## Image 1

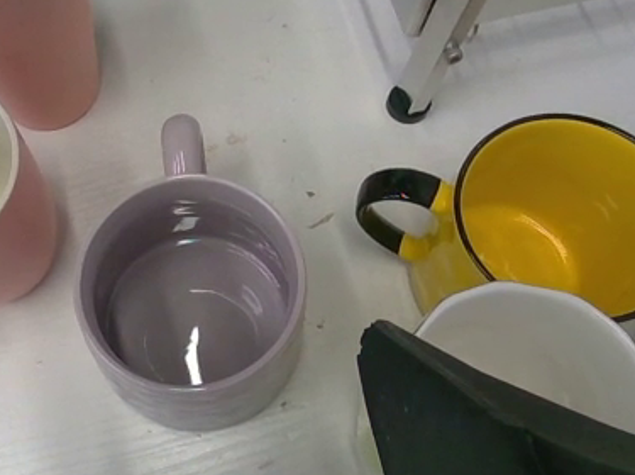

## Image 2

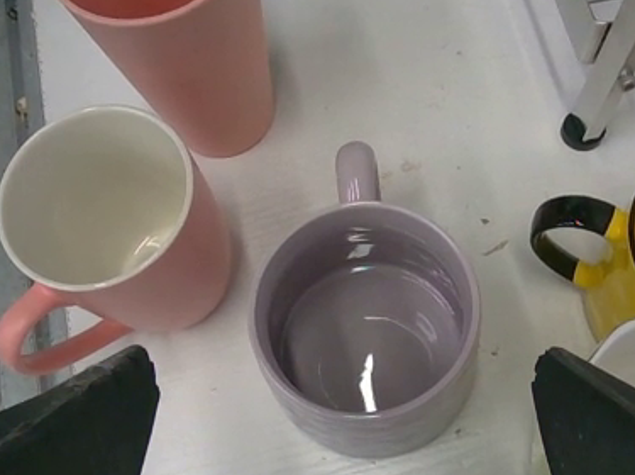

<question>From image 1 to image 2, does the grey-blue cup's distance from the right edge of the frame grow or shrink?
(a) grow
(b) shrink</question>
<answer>(b)</answer>
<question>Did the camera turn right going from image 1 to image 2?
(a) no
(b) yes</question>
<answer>(a)</answer>
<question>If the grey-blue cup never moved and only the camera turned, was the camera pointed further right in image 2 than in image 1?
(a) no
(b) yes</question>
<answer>(a)</answer>
